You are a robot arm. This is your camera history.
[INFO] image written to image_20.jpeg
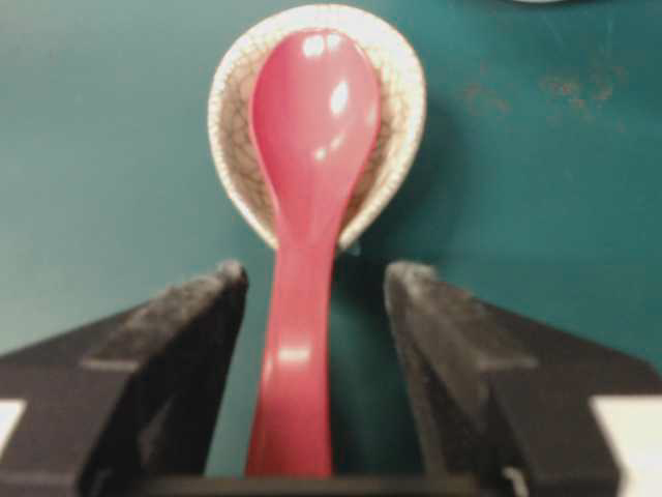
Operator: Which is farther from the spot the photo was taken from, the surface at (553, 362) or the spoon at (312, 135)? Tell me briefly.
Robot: I think the spoon at (312, 135).
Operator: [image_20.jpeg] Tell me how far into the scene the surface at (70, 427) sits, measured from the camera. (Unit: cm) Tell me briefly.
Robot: I'd say 7.7 cm.
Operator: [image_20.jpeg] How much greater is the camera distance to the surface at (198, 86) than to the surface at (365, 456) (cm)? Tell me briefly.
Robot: 6.7 cm.
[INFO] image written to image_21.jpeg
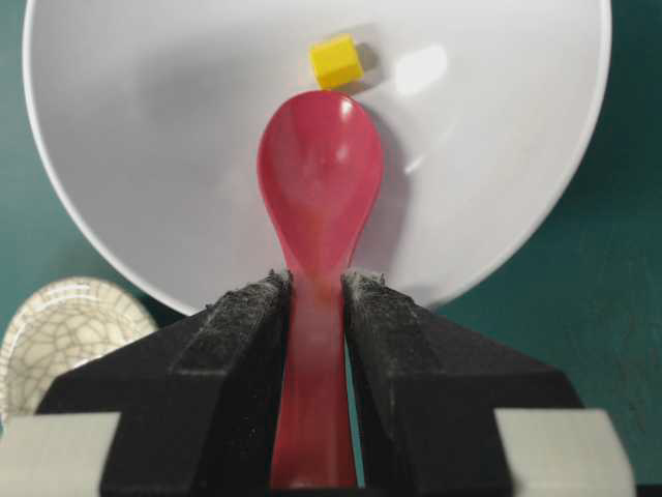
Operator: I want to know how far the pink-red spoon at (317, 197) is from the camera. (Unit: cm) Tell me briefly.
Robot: Its depth is about 18.9 cm.
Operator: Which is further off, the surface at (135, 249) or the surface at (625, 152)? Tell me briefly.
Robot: That's the surface at (625, 152).
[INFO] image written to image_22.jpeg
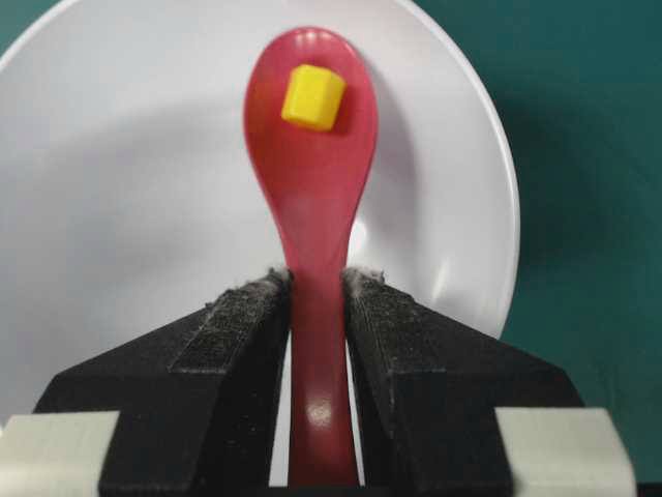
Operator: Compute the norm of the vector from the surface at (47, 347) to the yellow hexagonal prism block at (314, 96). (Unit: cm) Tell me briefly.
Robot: approx 10.6 cm
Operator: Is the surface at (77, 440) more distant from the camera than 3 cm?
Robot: Yes
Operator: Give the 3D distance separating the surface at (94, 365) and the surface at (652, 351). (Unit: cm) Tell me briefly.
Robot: roughly 19.4 cm
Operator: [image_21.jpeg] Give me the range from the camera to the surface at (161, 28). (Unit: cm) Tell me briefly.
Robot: About 21.0 cm.
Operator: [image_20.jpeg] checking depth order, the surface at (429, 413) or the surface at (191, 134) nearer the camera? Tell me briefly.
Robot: That's the surface at (429, 413).
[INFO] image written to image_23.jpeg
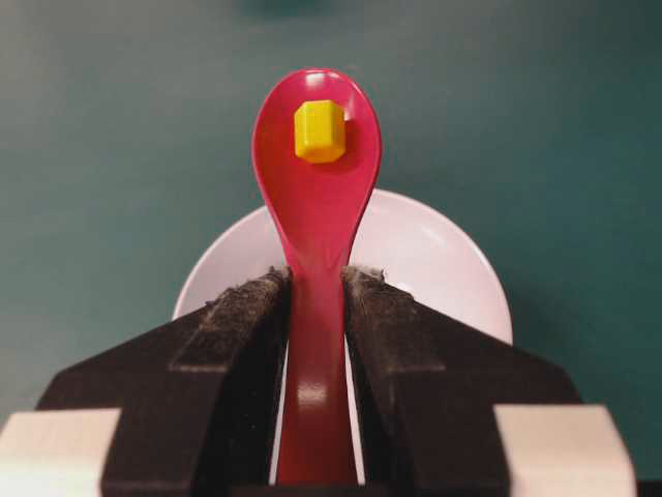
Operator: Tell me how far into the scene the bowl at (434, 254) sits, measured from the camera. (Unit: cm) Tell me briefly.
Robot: Depth: 33.5 cm.
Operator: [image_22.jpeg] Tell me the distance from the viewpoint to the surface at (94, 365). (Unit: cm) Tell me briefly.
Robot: The depth is 8.8 cm.
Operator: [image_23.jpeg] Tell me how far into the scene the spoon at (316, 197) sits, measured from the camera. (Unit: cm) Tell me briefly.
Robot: I'd estimate 15.2 cm.
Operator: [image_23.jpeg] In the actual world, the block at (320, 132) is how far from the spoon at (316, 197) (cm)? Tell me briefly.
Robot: approx 1.5 cm
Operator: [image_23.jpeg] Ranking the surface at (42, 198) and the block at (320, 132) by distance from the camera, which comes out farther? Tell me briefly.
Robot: Probably the surface at (42, 198).
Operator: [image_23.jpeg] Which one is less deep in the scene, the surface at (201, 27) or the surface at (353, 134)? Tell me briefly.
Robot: I'd say the surface at (353, 134).
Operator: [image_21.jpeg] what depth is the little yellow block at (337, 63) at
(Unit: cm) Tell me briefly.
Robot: That's 21.1 cm.
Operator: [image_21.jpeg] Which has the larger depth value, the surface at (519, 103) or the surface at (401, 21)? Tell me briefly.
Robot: That's the surface at (401, 21).
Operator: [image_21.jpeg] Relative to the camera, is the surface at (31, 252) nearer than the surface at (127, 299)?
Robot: No
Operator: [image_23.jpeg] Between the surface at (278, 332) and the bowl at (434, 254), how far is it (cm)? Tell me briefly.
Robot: Around 22.0 cm.
